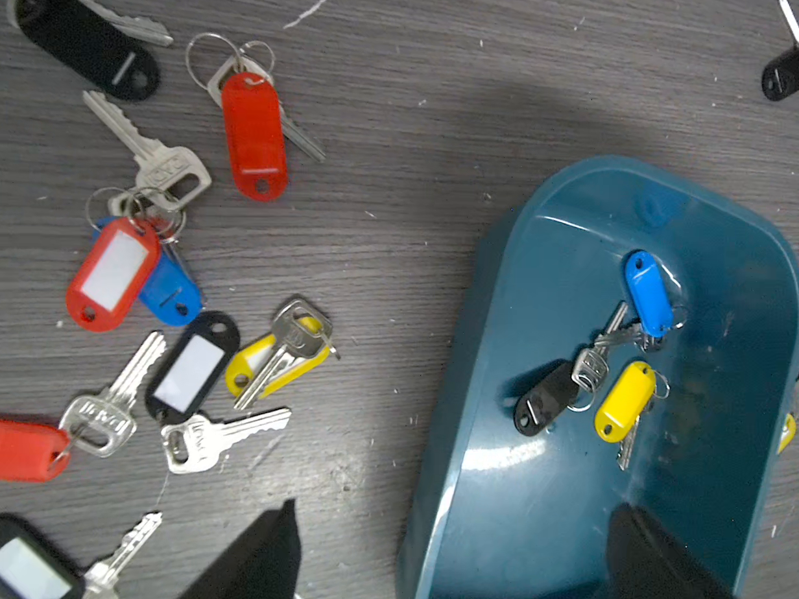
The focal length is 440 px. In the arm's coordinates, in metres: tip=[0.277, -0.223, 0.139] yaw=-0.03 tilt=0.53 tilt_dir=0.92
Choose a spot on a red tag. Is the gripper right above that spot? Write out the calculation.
Red tag: at (116, 270)
Spot straight below the gripper: (361, 389)
Error right in the image ≈ -0.097 m
Error up in the image ≈ 0.055 m
Image right, in the arm's axes = (cos(yaw), sin(yaw)) = (cos(-0.03), sin(-0.03)) = (1.000, -0.030)
Image up, in the arm's axes = (-sin(yaw), cos(yaw)) = (0.030, 1.000)
Move = error right × image right + error up × image up = -0.097 × (1.000, -0.030) + 0.055 × (0.030, 1.000) = (-0.095, 0.058) m
New position = tip + move = (0.277, -0.223) + (-0.095, 0.058) = (0.182, -0.165) m
Distance to move = √((-0.095)² + 0.058²) = 0.111 m
Lined up (within 0.02 m)? 0.111 ≥ 0.02, so no
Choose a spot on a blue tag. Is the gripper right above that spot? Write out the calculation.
Blue tag: at (643, 273)
Spot straight below the gripper: (361, 389)
Error right in the image ≈ 0.157 m
Error up in the image ≈ 0.053 m
Image right, in the arm's axes = (cos(yaw), sin(yaw)) = (cos(-0.03), sin(-0.03)) = (1.000, -0.030)
Image up, in the arm's axes = (-sin(yaw), cos(yaw)) = (0.030, 1.000)
Move = error right × image right + error up × image up = 0.157 × (1.000, -0.030) + 0.053 × (0.030, 1.000) = (0.159, 0.048) m
New position = tip + move = (0.277, -0.223) + (0.159, 0.048) = (0.436, -0.175) m
Distance to move = √(0.159² + 0.048²) = 0.166 m
Lined up (within 0.02 m)? 0.166 ≥ 0.02, so no
